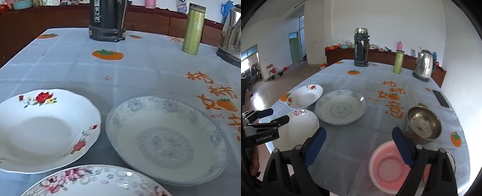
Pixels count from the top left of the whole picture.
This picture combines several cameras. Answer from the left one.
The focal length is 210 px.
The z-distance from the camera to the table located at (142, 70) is 51.5 cm.
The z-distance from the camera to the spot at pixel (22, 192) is 19.7 cm.
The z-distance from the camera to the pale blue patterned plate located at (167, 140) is 29.5 cm.
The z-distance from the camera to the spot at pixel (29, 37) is 236.9 cm.
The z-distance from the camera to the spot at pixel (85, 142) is 24.8 cm.
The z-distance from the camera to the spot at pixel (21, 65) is 50.5 cm.
